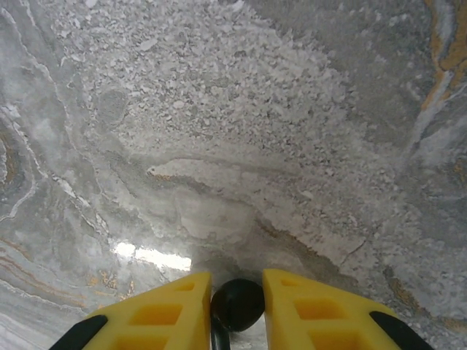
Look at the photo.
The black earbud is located 0.3 in from the end effector's fingertips.
